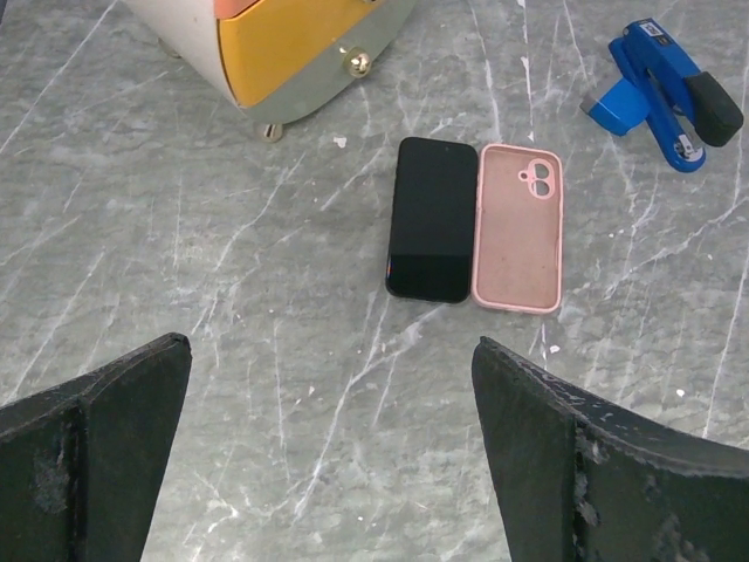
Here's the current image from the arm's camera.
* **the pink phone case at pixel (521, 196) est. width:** 7.7 cm
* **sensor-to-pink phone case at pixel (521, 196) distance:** 45.4 cm
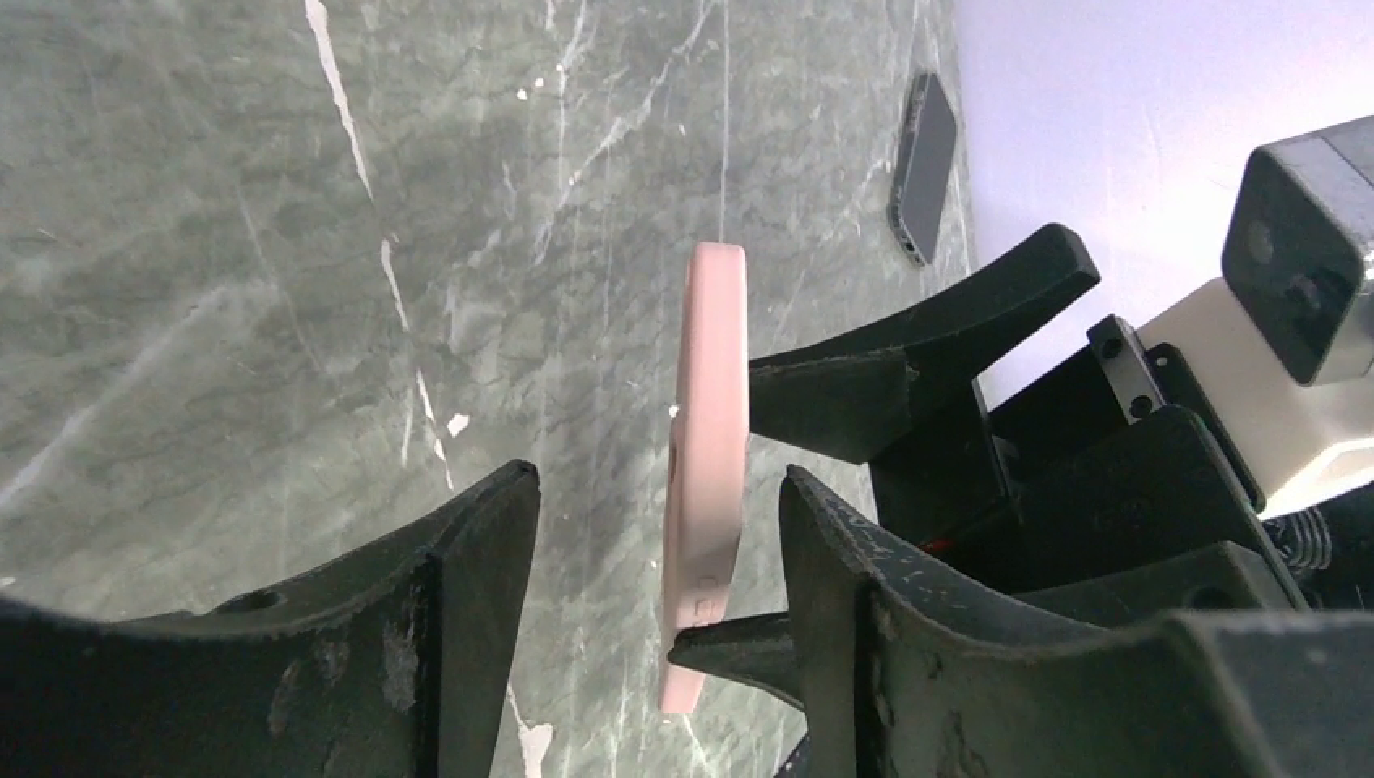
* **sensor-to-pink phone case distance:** 13.4 cm
